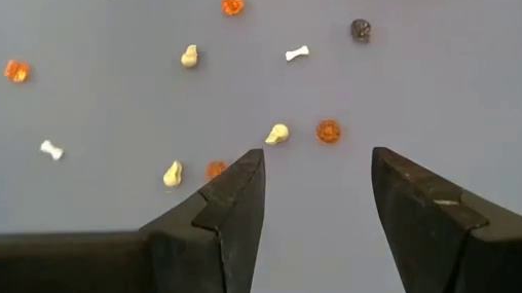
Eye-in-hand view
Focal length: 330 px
| range to the white bone at 301,51 from gripper tips | 25.5 centimeters. |
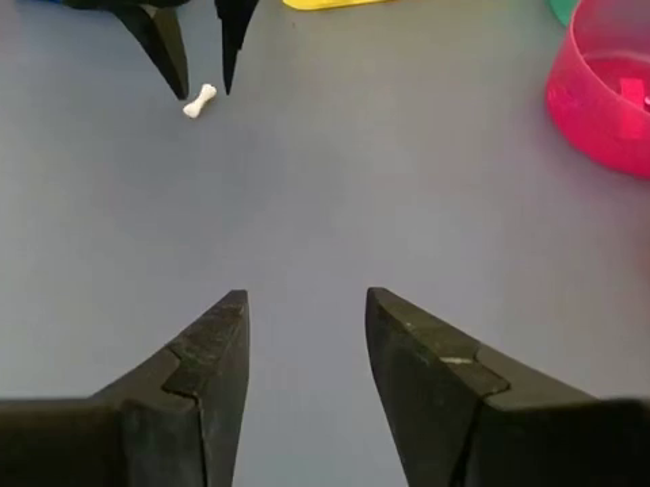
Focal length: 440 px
| range to the small white bone-shaped trinket at 209,92 from gripper tips | 19.8 centimeters. |
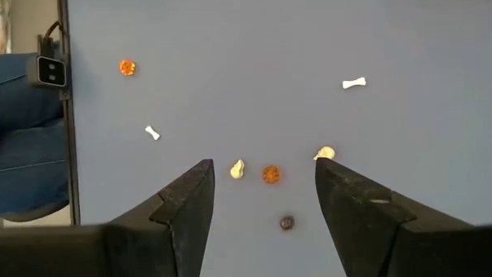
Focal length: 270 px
| range to the white bone at 358,82 from gripper tips | 24.4 centimeters. |
